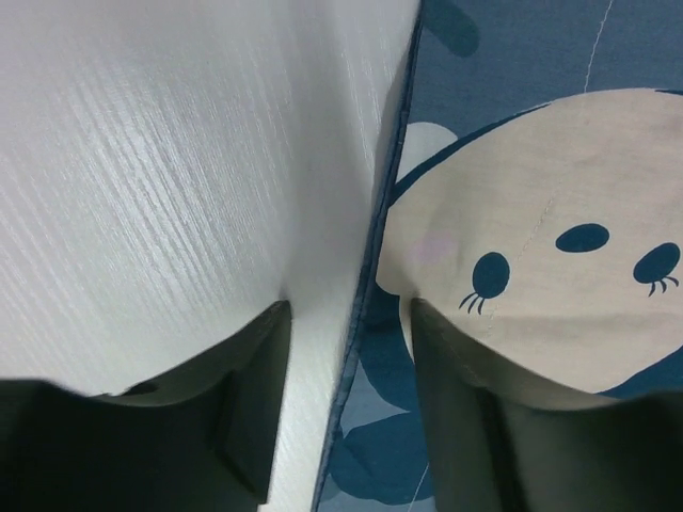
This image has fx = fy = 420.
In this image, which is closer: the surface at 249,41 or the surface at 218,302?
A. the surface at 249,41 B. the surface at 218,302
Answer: A. the surface at 249,41
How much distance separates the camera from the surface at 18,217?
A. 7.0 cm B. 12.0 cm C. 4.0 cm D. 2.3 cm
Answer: B. 12.0 cm
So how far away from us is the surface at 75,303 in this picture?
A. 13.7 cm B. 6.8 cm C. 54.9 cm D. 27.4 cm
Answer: A. 13.7 cm
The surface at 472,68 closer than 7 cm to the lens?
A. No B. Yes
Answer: A. No
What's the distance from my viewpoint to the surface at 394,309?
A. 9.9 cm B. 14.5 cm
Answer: B. 14.5 cm
